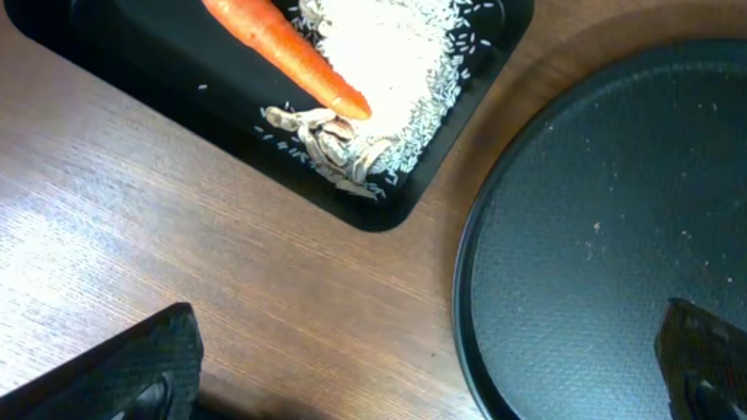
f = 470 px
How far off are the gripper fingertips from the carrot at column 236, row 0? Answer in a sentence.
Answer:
The distance from the fingertips to the carrot at column 236, row 0 is 10.1 inches.
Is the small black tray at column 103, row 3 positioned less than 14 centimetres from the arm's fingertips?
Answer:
no
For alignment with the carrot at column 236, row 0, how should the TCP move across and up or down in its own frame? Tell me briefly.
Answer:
Move the gripper 4.7 inches left and 1.3 inches up.
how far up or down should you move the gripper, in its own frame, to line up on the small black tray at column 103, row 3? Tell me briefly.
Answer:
Move the gripper 1.2 inches up.
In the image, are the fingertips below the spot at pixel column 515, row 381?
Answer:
No.
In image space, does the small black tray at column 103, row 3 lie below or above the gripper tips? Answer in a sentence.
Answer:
In the 2D image, the small black tray at column 103, row 3 is above the gripper tips.
